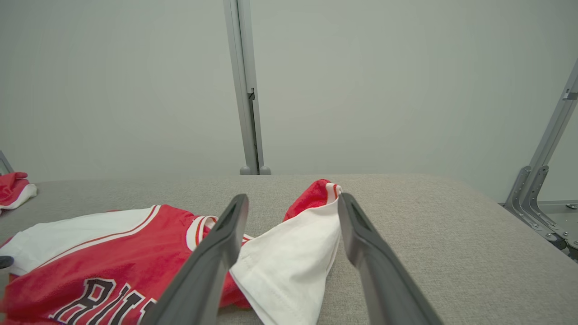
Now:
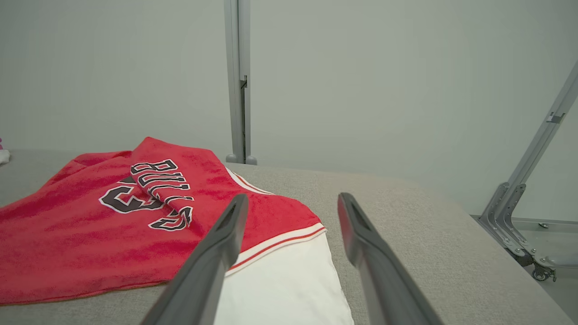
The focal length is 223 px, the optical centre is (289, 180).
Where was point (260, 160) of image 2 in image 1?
[273, 170]
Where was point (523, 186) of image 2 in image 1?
[545, 168]
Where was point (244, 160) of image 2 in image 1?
[257, 171]
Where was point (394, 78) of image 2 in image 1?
[401, 73]
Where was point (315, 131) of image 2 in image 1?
[326, 135]
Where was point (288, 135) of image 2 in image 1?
[299, 142]
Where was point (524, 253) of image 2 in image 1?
[556, 238]
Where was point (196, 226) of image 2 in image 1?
hidden
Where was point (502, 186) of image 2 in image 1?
[524, 170]
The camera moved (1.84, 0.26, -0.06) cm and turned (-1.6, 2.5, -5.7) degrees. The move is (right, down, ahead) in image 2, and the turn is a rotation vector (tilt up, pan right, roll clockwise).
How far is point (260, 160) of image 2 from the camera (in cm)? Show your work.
Match in image 1: (273, 170)
Lens distortion: small
Corrected for the turn = (273, 170) rotated by (1.6, -2.5, 5.7) degrees = (265, 162)
Parallax in x = 265 - 260 = 5 px, too small to triangulate
Depth ≈ 81.5 cm
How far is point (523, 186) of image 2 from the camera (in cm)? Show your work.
Match in image 1: (545, 168)
Lens distortion: too large to triangulate
Depth ≈ 80.7 cm
